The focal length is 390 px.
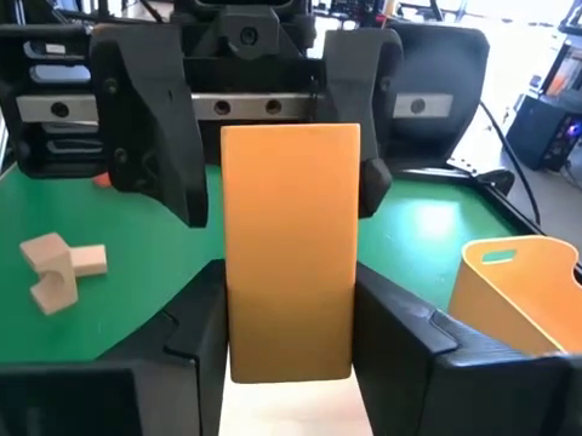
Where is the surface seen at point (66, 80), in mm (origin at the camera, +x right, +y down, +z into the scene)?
(-82, -50, 136)

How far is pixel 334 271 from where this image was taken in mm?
90

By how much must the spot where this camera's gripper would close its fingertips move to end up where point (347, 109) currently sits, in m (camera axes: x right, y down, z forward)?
(0.017, -0.052, 0.017)

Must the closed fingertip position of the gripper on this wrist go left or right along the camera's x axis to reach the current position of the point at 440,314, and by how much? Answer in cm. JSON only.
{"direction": "right", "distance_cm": 2.7}

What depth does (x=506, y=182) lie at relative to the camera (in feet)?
2.256

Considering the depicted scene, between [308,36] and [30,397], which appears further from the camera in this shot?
[308,36]

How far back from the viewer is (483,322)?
34.9cm

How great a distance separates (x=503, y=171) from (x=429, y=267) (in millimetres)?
313

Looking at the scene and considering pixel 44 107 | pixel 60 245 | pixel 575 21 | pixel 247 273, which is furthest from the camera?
pixel 575 21

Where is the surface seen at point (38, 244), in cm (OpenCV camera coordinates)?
(-20.6, 2.1, 30.3)

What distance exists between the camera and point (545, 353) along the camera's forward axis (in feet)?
0.964

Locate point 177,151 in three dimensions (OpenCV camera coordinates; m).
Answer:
(-0.034, -0.020, 0.115)

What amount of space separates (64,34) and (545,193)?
3196 mm

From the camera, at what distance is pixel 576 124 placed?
9.921 feet

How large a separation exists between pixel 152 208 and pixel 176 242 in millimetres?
74

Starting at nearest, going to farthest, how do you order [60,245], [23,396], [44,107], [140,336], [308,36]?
1. [23,396]
2. [140,336]
3. [44,107]
4. [308,36]
5. [60,245]

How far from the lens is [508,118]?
3607 mm

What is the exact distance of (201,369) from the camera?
6.4 centimetres

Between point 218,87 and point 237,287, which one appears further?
point 218,87

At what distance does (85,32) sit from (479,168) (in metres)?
0.697

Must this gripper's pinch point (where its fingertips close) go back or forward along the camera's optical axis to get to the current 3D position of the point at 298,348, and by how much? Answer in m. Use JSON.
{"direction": "back", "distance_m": 0.018}

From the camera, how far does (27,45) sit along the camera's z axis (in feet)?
0.420

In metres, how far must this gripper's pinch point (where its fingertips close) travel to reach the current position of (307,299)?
0.019

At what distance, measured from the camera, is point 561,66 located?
348.7cm

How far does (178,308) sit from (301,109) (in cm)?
10.0

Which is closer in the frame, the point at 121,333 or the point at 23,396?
the point at 23,396

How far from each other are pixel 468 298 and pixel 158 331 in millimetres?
349
